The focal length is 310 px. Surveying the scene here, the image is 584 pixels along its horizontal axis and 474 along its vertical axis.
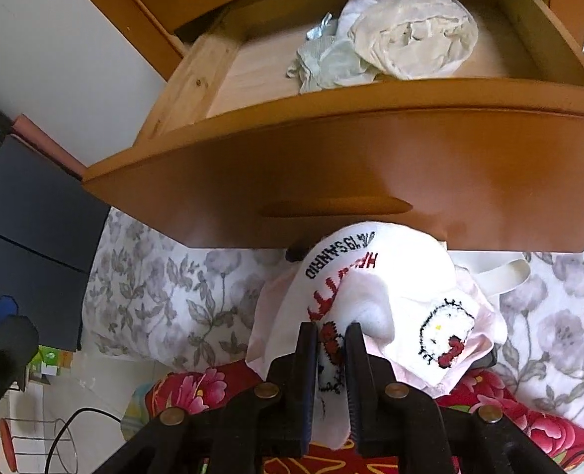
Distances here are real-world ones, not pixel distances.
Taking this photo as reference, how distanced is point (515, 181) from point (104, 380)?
5.230 ft

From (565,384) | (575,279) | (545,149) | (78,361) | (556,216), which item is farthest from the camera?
(78,361)

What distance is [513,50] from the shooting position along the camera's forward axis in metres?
0.188

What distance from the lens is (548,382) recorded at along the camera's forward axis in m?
0.206

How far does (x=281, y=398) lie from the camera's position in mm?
74

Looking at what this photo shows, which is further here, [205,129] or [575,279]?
[575,279]

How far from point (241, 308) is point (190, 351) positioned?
11.0 cm

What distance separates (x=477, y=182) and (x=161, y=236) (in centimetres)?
52.7

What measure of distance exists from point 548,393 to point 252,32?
0.581 meters

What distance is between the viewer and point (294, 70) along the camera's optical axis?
11.12 inches

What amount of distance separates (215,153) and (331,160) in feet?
0.187

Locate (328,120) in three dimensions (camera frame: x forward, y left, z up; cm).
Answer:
(11.1, -1.3, 4.5)

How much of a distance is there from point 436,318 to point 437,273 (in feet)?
0.094

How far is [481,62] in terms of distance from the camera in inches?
7.80

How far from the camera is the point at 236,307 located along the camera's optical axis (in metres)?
0.405

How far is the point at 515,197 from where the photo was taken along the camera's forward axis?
0.403 feet

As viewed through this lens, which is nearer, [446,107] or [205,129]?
[446,107]

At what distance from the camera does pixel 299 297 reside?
0.431ft

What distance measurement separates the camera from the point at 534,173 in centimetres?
10.2

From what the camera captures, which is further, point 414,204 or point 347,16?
point 347,16

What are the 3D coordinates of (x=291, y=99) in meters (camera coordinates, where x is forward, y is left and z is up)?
(0.118, 0.001, 0.058)

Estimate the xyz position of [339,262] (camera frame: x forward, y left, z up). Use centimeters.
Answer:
(12.9, -2.0, -1.1)

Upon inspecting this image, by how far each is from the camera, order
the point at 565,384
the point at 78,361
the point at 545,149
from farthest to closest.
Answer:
the point at 78,361
the point at 565,384
the point at 545,149
